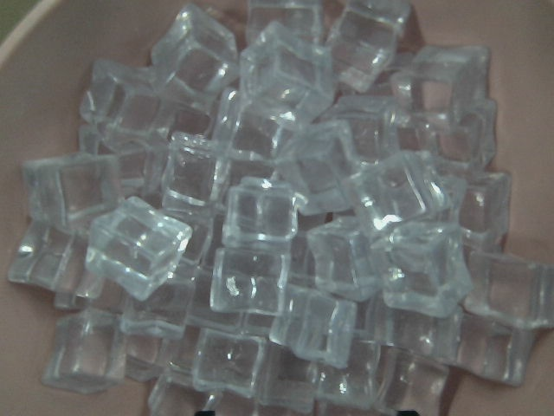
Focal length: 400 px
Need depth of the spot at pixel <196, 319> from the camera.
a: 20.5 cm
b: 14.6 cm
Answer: b
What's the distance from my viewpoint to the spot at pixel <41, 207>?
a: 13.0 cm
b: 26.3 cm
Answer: a
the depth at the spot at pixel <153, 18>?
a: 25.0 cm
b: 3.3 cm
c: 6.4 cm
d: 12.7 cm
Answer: d
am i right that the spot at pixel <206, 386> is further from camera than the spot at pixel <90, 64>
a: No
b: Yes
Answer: b
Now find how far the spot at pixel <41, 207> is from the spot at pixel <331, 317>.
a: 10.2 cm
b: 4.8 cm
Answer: a
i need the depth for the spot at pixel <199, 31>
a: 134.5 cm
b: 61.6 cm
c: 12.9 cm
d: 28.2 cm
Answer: c
